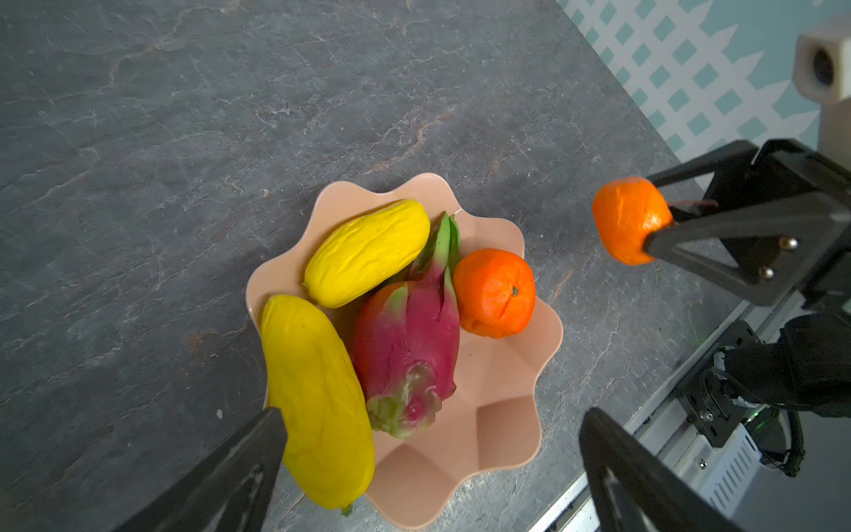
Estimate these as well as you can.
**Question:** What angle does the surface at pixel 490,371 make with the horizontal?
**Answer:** 38 degrees

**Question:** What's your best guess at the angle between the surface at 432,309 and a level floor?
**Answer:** 25 degrees

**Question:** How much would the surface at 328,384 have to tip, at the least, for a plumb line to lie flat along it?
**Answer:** 62 degrees

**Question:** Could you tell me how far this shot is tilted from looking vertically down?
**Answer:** 28 degrees

